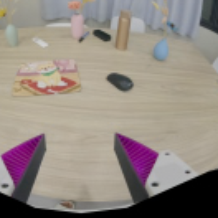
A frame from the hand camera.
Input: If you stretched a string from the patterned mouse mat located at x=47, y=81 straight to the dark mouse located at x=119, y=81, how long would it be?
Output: 0.272 m
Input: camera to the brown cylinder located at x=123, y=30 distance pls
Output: 0.644 m
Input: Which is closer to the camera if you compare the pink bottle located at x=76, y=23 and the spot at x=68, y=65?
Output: the spot at x=68, y=65
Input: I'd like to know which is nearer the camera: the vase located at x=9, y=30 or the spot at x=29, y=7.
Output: the vase located at x=9, y=30
